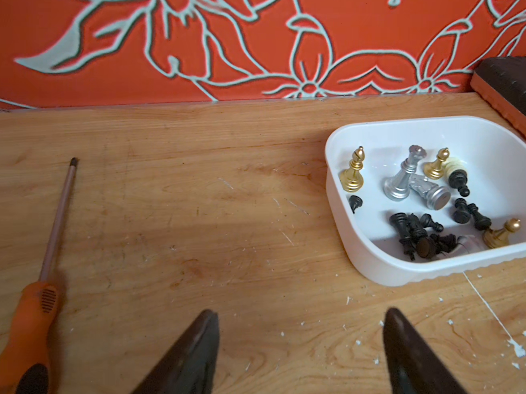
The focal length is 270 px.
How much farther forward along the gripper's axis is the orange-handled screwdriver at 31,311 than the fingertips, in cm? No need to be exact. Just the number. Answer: 7
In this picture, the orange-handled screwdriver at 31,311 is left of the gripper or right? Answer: left
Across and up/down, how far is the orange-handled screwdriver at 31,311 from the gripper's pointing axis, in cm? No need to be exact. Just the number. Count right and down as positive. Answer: -19, 9
